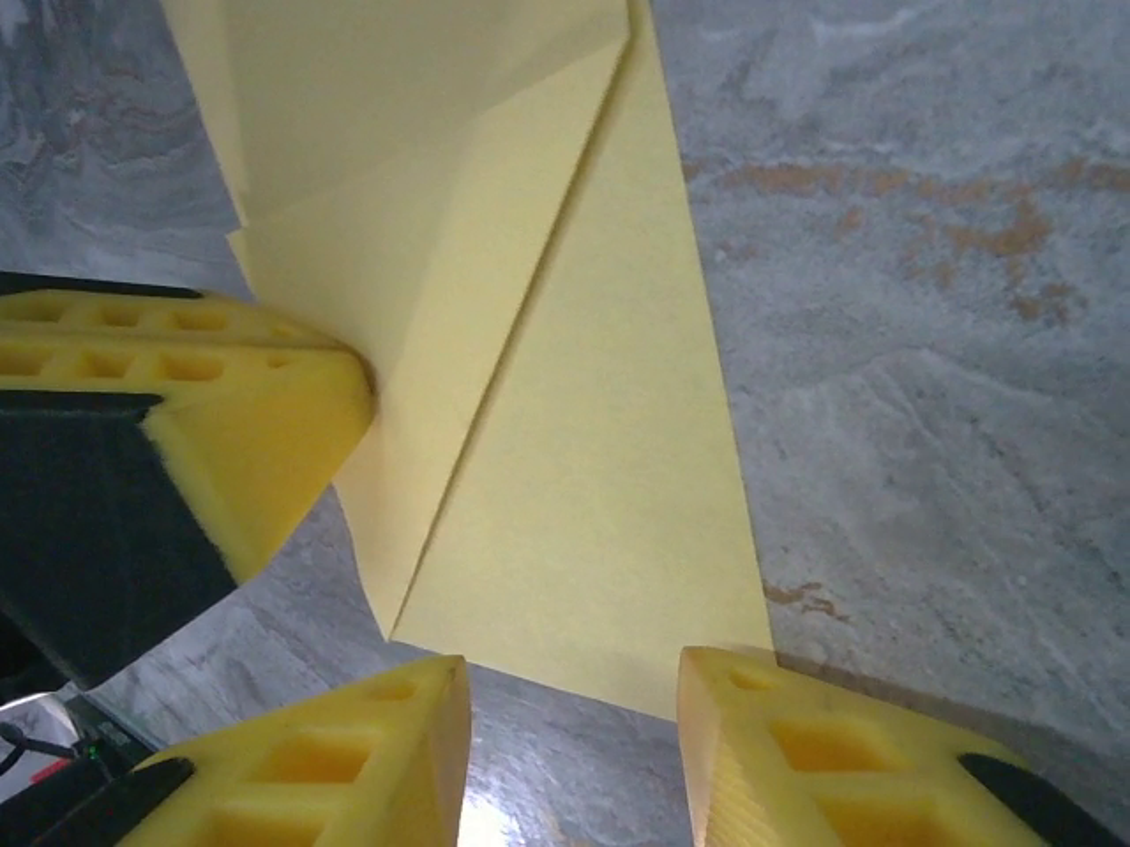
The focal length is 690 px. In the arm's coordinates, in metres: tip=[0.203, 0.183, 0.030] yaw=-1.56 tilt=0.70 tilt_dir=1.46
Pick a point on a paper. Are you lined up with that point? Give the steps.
Paper: pixel (542, 498)
Where the gripper would land if lowered vertically: (650, 619)
Error right in the image ≈ -0.020 m
Error up in the image ≈ 0.014 m
Image right, in the arm's axes = (cos(yaw), sin(yaw)) = (cos(-1.56), sin(-1.56)) = (0.011, -1.000)
Image up, in the arm's axes = (-sin(yaw), cos(yaw)) = (1.000, 0.011)
Move = error right · image right + error up · image up = -0.020 · (0.011, -1.000) + 0.014 · (1.000, 0.011) = (0.014, 0.020) m
Goal = tip + move = (0.203, 0.183) + (0.014, 0.020) = (0.217, 0.203) m
Distance to move = √(0.014² + 0.020²) = 0.024 m
Lined up (within 0.02 m)? 0.024 ≥ 0.02, so no
